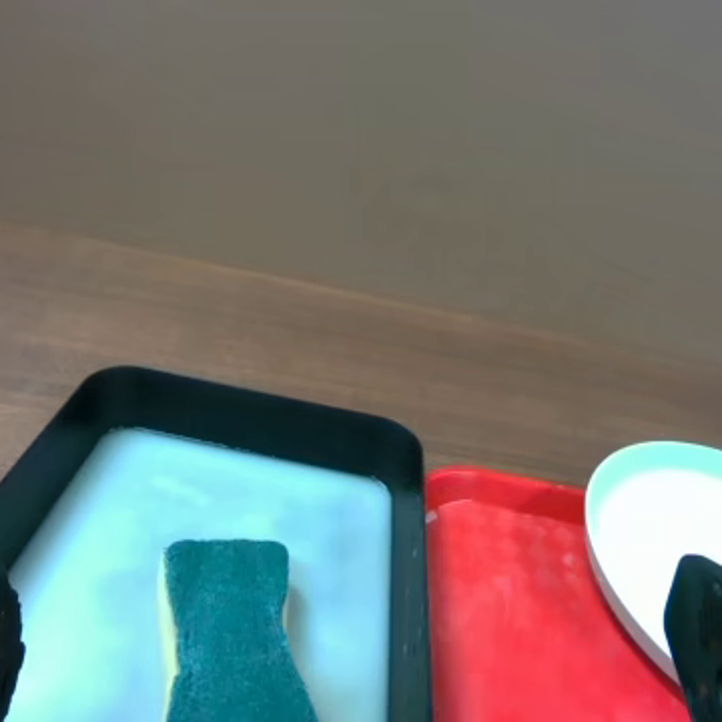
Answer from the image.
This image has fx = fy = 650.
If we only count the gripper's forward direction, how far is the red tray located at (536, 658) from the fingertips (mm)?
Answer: 138 millimetres
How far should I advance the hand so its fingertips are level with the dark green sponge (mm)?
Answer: 86 millimetres
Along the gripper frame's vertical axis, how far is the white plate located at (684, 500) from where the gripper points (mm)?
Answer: Down: 177 millimetres
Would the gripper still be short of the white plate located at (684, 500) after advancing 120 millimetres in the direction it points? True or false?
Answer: True
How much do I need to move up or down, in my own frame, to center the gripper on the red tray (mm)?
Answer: Down: 182 millimetres
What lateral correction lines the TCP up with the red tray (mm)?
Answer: Right: 89 millimetres
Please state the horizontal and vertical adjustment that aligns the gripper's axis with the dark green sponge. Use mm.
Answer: Left: 37 millimetres, down: 131 millimetres
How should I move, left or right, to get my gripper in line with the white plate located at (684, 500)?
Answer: Right
